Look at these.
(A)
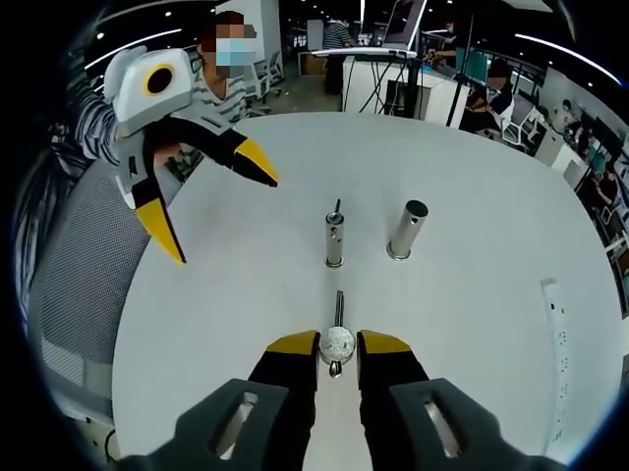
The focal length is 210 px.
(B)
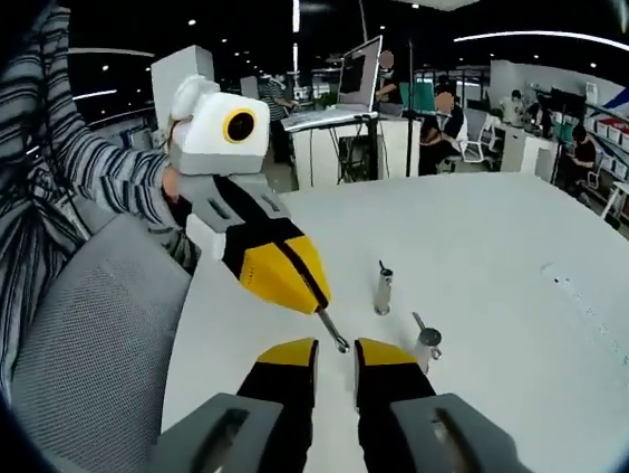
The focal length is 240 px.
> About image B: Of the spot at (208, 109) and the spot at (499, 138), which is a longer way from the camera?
the spot at (499, 138)
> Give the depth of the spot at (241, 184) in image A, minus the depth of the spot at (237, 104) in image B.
5.3 inches
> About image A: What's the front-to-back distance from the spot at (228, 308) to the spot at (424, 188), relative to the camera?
roughly 3.7 inches
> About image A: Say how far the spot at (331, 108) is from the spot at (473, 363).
roughly 117.2 inches
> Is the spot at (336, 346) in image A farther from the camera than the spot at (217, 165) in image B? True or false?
false
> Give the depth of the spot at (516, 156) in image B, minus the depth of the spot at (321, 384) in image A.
79.2 inches
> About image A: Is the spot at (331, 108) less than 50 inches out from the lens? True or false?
false
